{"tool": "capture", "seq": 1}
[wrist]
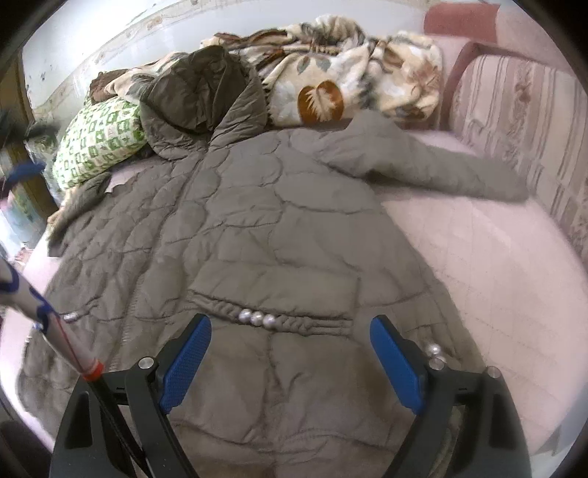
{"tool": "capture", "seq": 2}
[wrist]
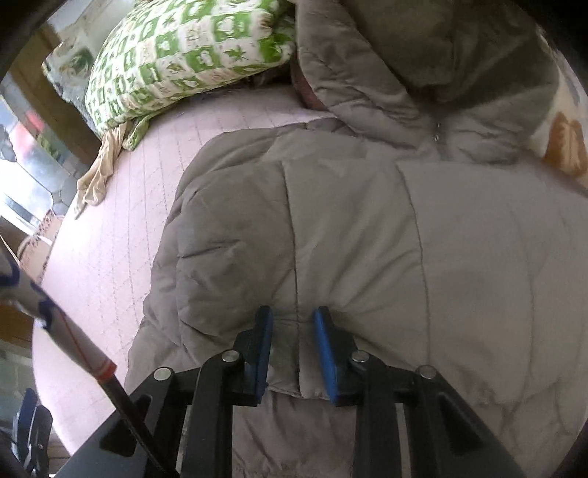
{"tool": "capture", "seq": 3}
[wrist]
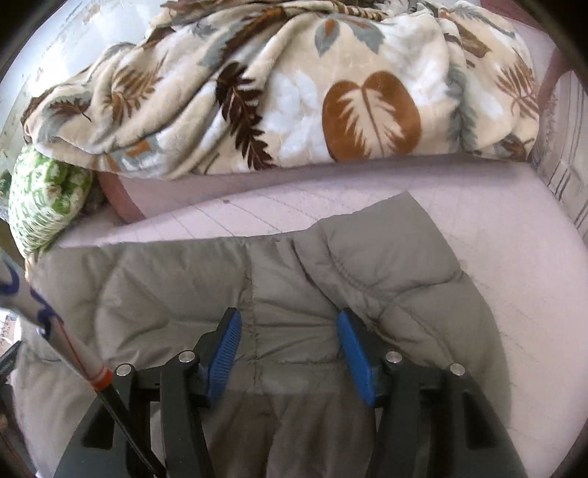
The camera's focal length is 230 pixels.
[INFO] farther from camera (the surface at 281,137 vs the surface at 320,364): The surface at 281,137
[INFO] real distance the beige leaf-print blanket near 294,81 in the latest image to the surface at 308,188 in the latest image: 0.135 m
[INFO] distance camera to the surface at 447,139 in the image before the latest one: 0.175 m
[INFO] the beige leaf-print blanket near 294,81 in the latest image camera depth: 0.198 m
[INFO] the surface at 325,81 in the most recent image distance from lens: 0.193 m
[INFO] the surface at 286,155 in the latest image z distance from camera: 0.249 m
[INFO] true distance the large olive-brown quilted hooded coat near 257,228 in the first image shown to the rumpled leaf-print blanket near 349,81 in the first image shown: 0.463 m
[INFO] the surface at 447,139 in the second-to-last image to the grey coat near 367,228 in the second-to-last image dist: 0.172 m
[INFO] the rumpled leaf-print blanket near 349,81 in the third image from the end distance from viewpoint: 0.410 m
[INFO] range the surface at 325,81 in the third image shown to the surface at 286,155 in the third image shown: 0.102 m
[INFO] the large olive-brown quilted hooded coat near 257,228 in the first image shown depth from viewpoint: 0.224 m
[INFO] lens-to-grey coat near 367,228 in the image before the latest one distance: 0.121 m
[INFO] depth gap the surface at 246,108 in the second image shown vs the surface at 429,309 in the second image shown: 0.187 m
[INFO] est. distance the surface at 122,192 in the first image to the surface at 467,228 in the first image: 0.617 m
